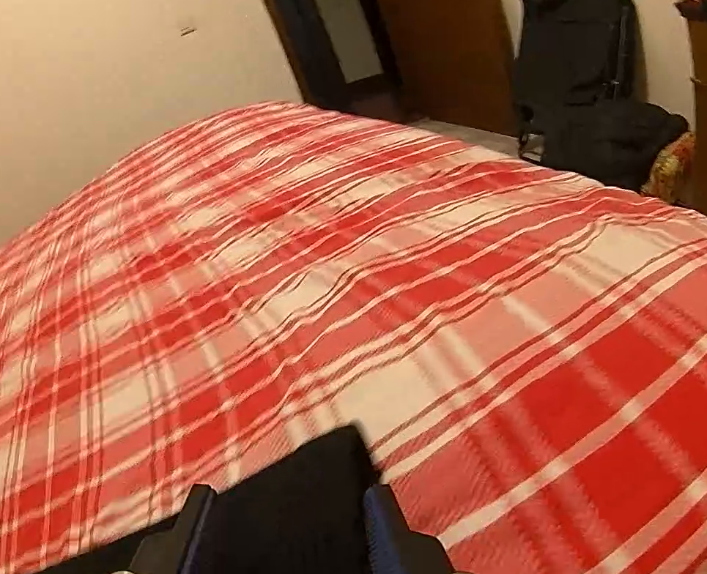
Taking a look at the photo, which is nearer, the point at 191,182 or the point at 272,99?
the point at 191,182

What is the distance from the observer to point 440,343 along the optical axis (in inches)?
8.88

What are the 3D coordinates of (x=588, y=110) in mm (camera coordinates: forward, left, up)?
(1506, -926, 726)

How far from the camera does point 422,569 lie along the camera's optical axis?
75 millimetres

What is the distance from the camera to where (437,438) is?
0.566ft

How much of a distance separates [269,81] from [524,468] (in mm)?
2528

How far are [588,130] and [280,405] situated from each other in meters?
1.734

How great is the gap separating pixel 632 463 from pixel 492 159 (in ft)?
1.521

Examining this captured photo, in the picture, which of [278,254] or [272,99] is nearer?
[278,254]

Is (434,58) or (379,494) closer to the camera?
(379,494)

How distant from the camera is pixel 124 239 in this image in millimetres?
664

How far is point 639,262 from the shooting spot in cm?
21.6

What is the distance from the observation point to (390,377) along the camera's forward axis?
0.220 m

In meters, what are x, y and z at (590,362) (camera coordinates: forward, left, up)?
(0.172, -0.102, -0.026)

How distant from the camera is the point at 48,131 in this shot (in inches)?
71.64

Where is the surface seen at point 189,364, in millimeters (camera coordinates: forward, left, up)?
(343, 132, -61)

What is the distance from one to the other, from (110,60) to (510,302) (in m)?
2.381

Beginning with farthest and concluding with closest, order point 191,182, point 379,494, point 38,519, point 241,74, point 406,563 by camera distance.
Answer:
1. point 241,74
2. point 191,182
3. point 38,519
4. point 379,494
5. point 406,563

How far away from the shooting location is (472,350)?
211 millimetres

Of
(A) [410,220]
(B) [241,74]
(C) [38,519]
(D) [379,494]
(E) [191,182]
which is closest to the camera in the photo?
(D) [379,494]

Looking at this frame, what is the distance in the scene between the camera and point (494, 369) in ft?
0.633

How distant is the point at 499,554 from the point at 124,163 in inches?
61.38

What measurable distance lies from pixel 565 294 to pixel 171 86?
2368 millimetres
